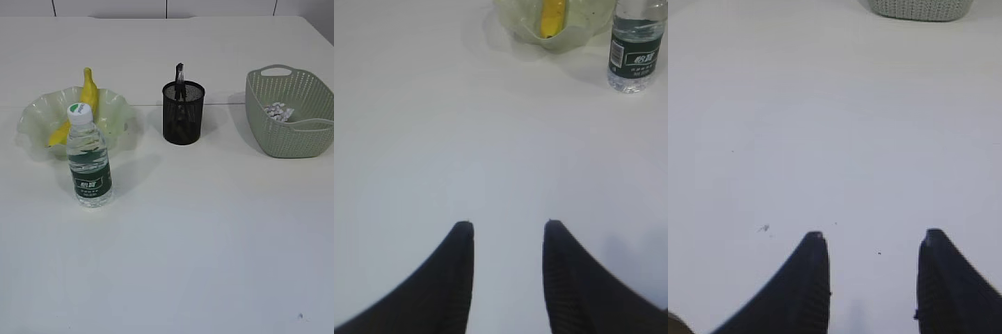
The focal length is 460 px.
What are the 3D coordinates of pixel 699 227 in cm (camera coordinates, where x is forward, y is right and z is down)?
(38.1, -10.8, 4.8)

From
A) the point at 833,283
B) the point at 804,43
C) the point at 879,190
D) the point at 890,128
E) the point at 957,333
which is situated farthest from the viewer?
the point at 804,43

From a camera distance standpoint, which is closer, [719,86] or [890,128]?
[890,128]

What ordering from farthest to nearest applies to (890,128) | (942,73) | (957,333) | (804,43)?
(804,43)
(942,73)
(890,128)
(957,333)

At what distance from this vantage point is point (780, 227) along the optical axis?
37.6 centimetres

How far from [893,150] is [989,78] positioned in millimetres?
143

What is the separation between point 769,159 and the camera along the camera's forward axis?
418mm

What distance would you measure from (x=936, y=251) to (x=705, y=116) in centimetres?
38.8

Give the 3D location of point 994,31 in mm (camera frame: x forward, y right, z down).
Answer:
(516, 186, -159)

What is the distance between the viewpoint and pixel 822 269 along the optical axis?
4.05 inches

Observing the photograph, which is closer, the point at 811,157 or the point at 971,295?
the point at 971,295

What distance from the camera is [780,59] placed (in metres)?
0.502

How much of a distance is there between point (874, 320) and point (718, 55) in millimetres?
332

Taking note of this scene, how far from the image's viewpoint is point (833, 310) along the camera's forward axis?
0.334 meters

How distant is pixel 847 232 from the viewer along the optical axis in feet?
1.213

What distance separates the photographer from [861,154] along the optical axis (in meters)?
0.416

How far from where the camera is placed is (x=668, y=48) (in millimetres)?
520

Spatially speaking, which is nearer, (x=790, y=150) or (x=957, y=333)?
(x=957, y=333)

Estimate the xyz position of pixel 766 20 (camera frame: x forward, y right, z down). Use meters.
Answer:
(0.545, -0.080, -0.174)

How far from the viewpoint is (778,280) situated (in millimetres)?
93

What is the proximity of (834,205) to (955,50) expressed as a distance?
0.787 ft

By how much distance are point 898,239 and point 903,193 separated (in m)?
0.044

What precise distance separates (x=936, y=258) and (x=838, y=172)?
0.308 m
